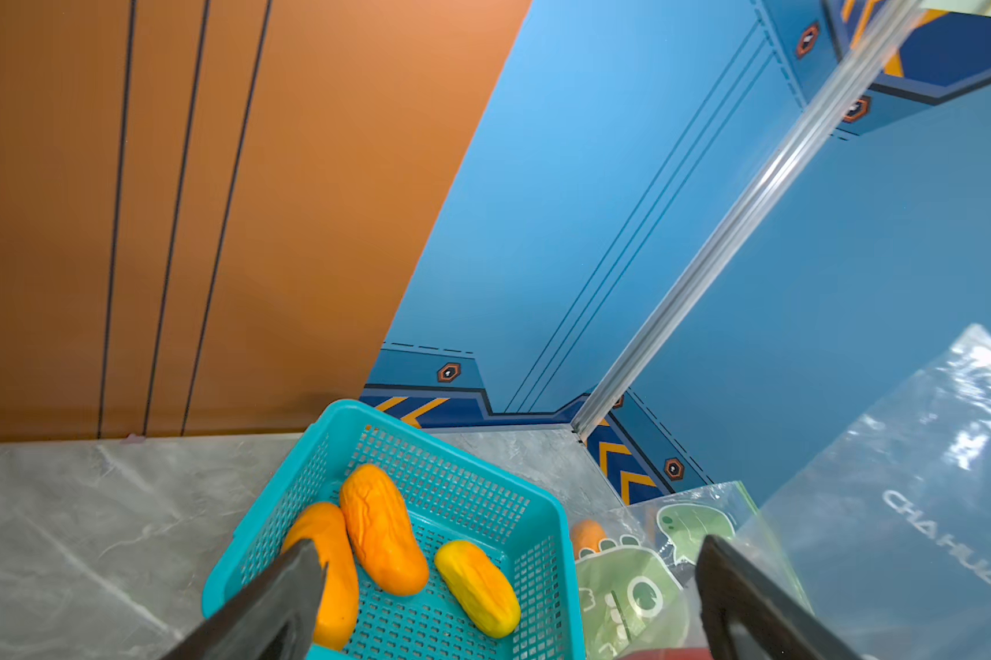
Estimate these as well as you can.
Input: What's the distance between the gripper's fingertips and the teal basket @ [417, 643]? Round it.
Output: 44 cm
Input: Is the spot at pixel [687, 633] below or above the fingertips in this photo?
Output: below
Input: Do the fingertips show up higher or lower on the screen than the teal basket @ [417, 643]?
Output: higher
